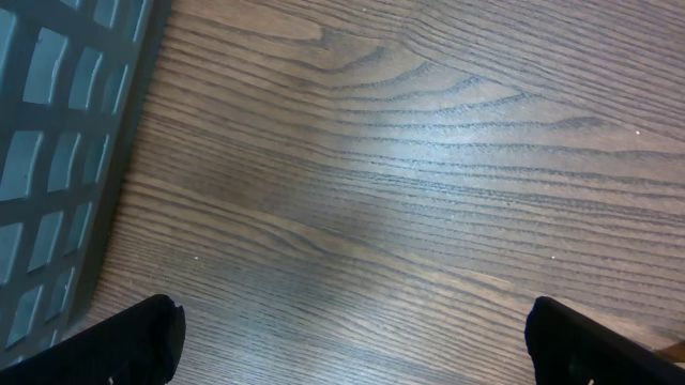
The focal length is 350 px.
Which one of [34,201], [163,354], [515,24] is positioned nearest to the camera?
[163,354]

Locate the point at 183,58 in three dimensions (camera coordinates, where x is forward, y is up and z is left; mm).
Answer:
(217, 85, 101)

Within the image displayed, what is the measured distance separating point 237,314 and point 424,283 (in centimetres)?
12.8

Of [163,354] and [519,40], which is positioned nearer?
[163,354]

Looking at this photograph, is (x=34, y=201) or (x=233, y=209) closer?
(x=34, y=201)

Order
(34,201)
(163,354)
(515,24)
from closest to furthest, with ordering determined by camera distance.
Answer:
(163,354)
(34,201)
(515,24)

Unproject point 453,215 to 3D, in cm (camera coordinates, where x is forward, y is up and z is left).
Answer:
(22.8, -1.4, -7.2)

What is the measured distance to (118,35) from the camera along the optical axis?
0.157 m

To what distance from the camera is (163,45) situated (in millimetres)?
217

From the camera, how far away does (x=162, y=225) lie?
0.747 ft

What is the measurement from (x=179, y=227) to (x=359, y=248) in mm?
119

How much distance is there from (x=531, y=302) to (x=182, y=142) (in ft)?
0.836

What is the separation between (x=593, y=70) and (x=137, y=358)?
27.5 centimetres

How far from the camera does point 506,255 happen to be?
9.10 inches

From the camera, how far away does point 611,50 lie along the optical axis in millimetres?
218

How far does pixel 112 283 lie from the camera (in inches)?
9.13

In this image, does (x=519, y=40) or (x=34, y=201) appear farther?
(x=519, y=40)

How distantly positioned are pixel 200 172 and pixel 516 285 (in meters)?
0.222

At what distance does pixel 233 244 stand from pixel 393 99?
0.459ft

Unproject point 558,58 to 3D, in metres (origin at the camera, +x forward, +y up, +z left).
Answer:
(0.218, 0.086, -0.136)

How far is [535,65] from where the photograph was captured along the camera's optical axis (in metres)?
0.219

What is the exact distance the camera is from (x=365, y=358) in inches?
9.39

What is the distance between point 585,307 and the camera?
0.771 ft
